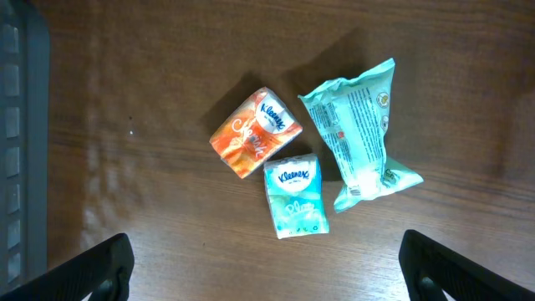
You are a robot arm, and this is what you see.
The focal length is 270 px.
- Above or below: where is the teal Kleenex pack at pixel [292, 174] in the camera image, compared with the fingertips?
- Above
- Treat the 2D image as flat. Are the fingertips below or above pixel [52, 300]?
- Above
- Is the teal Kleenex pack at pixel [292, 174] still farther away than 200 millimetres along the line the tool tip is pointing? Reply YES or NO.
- NO
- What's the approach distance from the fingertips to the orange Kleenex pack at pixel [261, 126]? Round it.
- 16 centimetres
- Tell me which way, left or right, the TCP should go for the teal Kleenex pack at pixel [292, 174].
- Right
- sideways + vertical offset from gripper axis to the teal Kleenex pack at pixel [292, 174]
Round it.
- 2 centimetres to the right and 6 centimetres down
